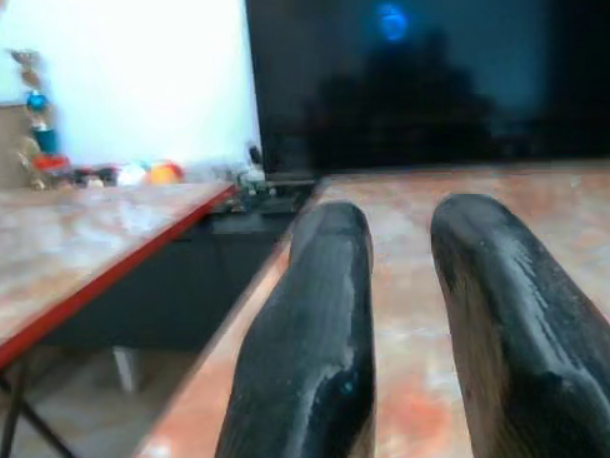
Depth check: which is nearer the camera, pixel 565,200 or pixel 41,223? pixel 565,200
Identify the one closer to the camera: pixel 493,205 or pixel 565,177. pixel 493,205
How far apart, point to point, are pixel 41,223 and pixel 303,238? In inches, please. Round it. 34
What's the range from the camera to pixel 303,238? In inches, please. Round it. 3
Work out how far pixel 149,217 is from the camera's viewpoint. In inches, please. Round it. 32
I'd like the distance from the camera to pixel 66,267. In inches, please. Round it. 24
